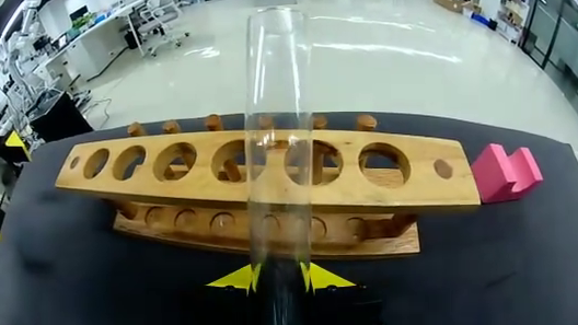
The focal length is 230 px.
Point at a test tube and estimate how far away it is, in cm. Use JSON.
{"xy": [278, 117], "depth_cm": 8.1}
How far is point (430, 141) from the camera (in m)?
0.090
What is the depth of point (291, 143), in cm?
8.2
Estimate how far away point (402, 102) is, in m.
1.438
